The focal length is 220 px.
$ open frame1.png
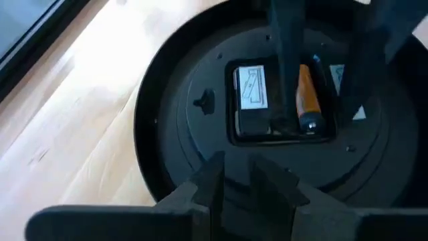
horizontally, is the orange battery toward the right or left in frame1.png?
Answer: right
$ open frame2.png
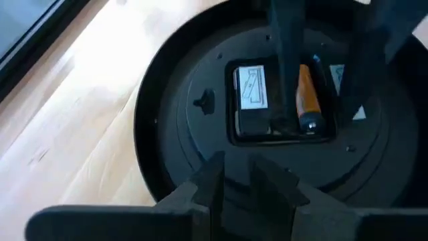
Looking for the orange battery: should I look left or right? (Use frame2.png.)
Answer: right
